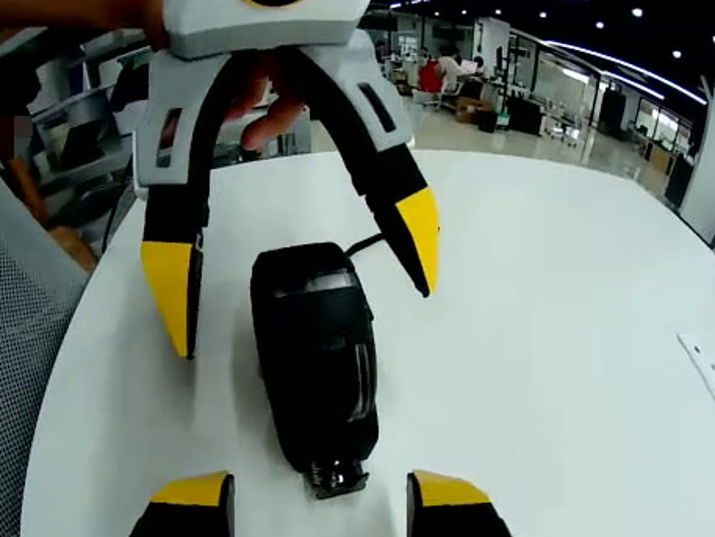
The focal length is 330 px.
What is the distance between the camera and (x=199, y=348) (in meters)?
0.188

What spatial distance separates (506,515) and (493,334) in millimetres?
120

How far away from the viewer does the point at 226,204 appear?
0.345m

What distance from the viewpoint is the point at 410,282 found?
0.246m

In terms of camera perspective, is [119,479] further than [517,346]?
No

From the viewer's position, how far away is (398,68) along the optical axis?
4.740 m

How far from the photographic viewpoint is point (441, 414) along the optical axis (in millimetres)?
161

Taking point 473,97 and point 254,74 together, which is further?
point 473,97

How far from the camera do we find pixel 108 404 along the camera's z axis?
0.483 ft

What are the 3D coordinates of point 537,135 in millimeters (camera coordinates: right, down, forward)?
(2664, -2037, 4103)

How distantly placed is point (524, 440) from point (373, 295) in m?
0.139

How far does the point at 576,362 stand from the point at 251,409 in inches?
8.56

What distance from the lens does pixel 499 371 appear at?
185mm

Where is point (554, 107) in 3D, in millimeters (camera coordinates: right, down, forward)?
(3149, -2658, 4132)

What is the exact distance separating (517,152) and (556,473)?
3800 mm

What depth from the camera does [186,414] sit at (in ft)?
0.496

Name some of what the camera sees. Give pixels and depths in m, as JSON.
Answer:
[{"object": "tape measure", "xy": [315, 357], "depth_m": 0.107}]

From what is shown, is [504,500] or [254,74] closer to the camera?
[504,500]
